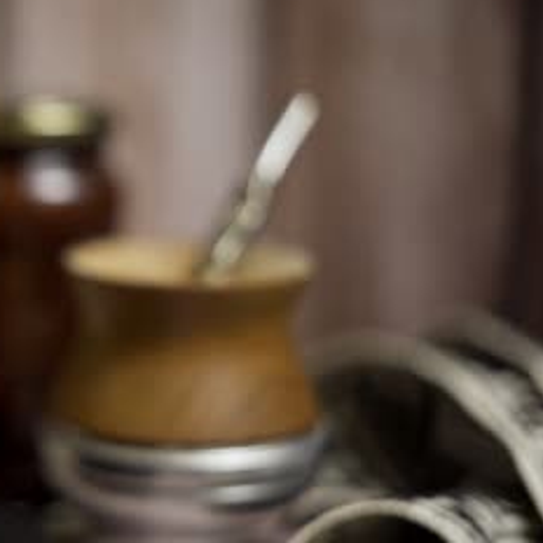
1. I'm wondering how far the dark jar in background at pixel x=5, y=277 is from the metal base of mate cup at pixel x=176, y=483.
112 mm
2. Quick one: depth of the metal bombilla straw?
The metal bombilla straw sits about 679 mm away.
3. Estimate the distance between the camera and the dark jar in background at pixel x=5, y=277.
The depth is 704 mm.
4. depth check: the spot at pixel x=326, y=305 beyond the spot at pixel x=134, y=415?
yes
5. Tell me which of the spot at pixel x=427, y=272 and the metal base of mate cup is more distant from the lens.
The spot at pixel x=427, y=272, by depth.
6. the depth at the spot at pixel x=223, y=420?
Looks like 625 mm.
